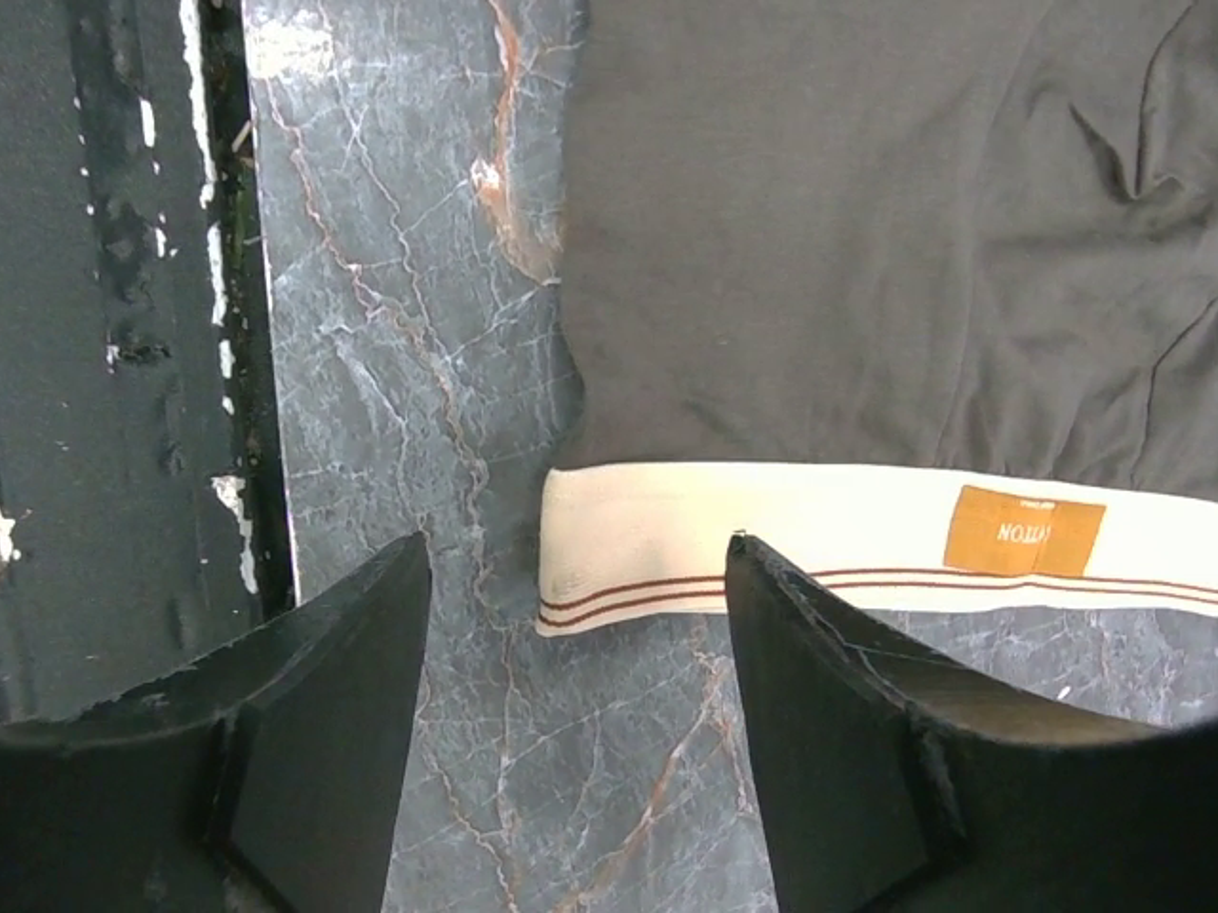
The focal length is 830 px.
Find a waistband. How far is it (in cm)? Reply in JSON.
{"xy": [849, 543], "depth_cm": 20.8}
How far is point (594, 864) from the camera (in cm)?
20.3
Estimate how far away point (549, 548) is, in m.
0.167
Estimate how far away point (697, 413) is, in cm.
18.9
